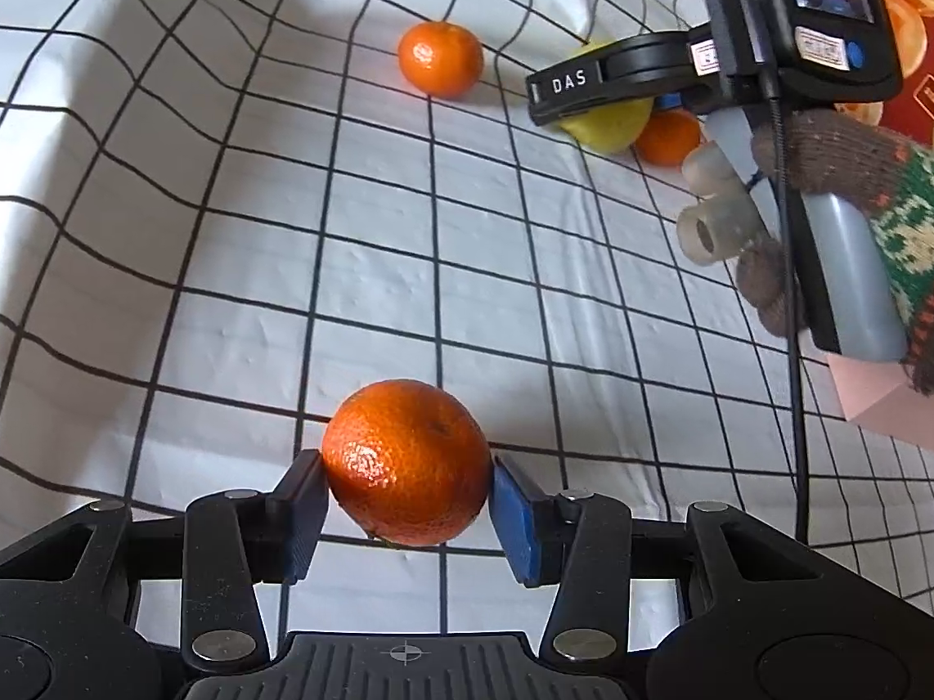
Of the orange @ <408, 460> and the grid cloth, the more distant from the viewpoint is the grid cloth.
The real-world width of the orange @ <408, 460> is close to 41 millimeters.
